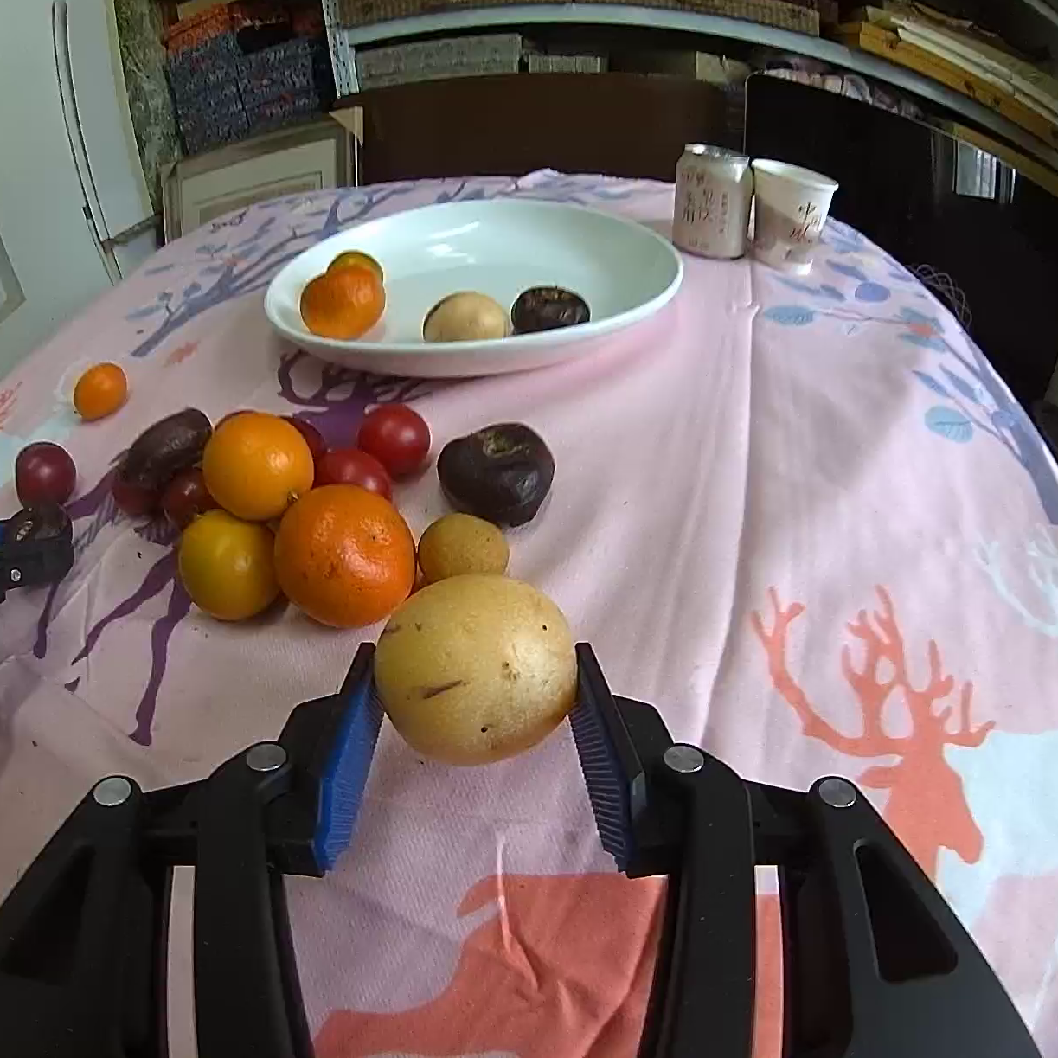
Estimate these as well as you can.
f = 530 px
**After rotating this photo by 180 degrees, is the pale yellow fruit @ x=476, y=657 to the right or left of the paper cup?**
right

**If the robot kept only the left half of the image, would the paper cup still be visible?**
no

**Trimming the picture strip by strip from its bottom, does the paper cup survive longer than the pale yellow fruit @ x=476, y=657?**
yes

**When painting this scene from back to front, would the paper cup be painted after the pale yellow fruit @ x=476, y=657?**
no

**If a second camera were placed far out along the first camera's view direction, facing back at it, which object would it see as more distant, the pale yellow fruit @ x=476, y=657 or the paper cup?**
the pale yellow fruit

